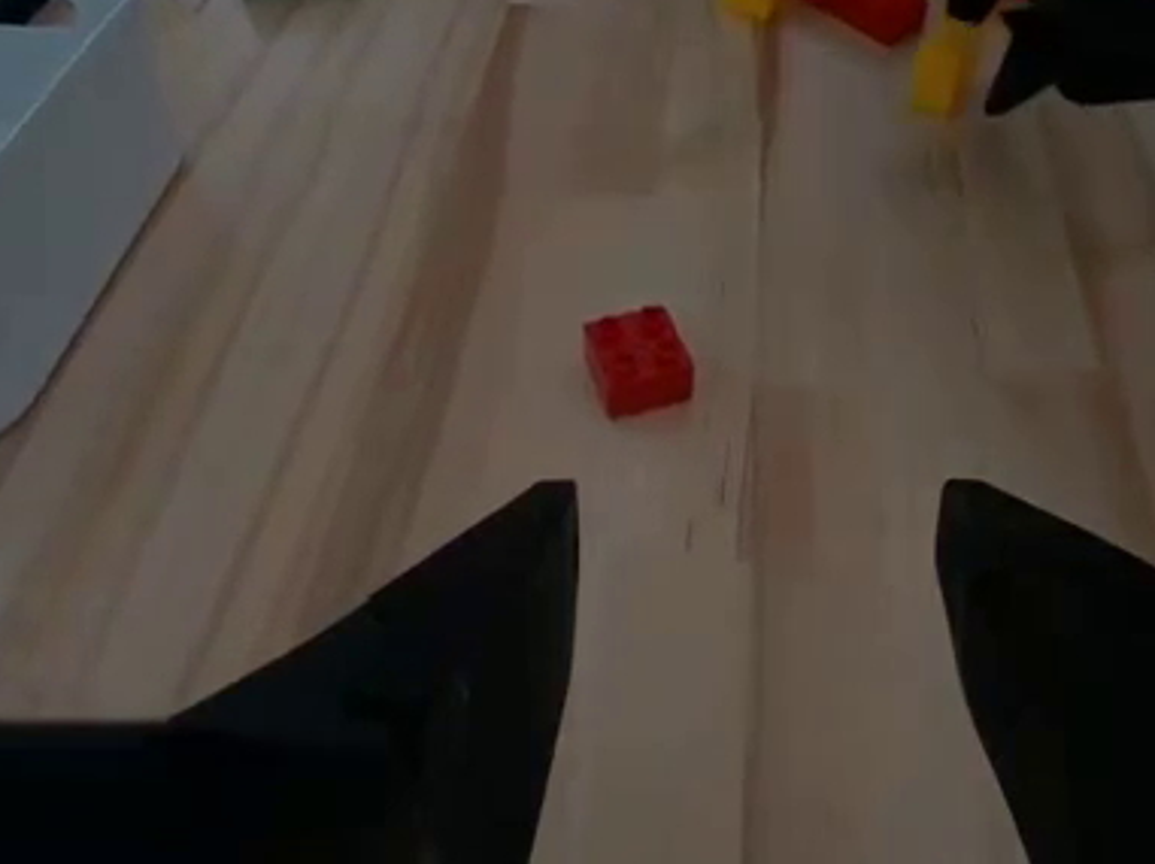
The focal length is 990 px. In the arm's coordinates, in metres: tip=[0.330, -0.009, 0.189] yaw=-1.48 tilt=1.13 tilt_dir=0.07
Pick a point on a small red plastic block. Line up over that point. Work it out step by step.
Small red plastic block: pixel (632, 350)
Spot straight below the gripper: below the image
Gap right in the image ≈ -0.022 m
Gap up in the image ≈ 0.187 m
Image right, in the arm's axes = (cos(yaw), sin(yaw)) = (cos(-1.48), sin(-1.48)) = (0.091, -0.996)
Image up, in the arm's axes = (-sin(yaw), cos(yaw)) = (0.996, 0.091)
Move = gap right × image right + gap up × image up = -0.022 × (0.091, -0.996) + 0.187 × (0.996, 0.091) = (0.184, 0.039) m
Goal = tip + move = (0.330, -0.009) + (0.184, 0.039) = (0.514, 0.030) m
Distance to move = √(0.184² + 0.039²) = 0.188 m
Lined up to begin with (within 0.02 m)? 0.188 ≥ 0.02, so no
